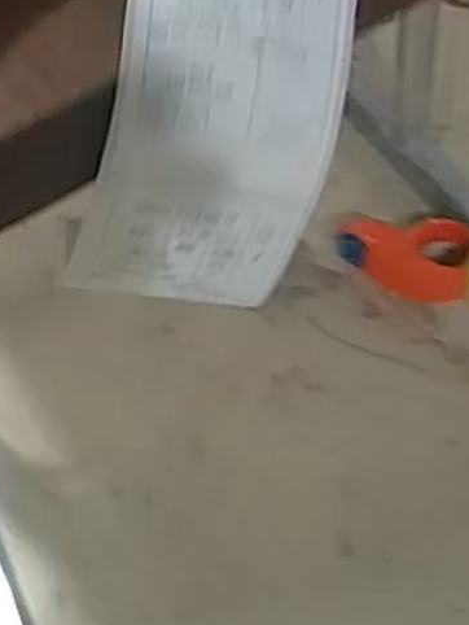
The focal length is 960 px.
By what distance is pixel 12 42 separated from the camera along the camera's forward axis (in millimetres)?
326

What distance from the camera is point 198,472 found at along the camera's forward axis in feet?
3.706

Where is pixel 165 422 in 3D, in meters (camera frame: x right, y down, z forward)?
(-0.084, 0.130, 1.179)

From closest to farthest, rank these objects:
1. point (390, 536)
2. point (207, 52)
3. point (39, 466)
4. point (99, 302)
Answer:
1. point (207, 52)
2. point (390, 536)
3. point (39, 466)
4. point (99, 302)

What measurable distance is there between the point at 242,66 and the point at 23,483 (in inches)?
35.29

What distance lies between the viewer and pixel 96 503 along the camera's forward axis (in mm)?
1116

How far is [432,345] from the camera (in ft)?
3.888

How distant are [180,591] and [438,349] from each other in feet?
1.358

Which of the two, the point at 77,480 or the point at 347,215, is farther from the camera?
the point at 347,215

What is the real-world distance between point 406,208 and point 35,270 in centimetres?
51.2

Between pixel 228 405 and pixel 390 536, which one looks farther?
pixel 228 405

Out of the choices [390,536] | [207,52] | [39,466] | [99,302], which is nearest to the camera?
[207,52]

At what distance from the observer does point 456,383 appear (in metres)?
1.156

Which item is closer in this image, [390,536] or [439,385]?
[390,536]

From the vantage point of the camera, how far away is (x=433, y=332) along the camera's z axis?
3.908 feet

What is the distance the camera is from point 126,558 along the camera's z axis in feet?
3.517

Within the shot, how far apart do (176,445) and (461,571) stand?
346mm

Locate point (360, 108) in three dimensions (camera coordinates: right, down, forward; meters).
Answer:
(0.182, -0.293, 1.353)

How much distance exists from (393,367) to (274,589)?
0.991 feet

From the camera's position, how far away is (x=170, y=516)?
109.6 centimetres

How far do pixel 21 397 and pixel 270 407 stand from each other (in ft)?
1.028

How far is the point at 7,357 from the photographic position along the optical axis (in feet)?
4.120

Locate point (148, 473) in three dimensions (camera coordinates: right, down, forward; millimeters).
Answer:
(-100, 184, 1135)
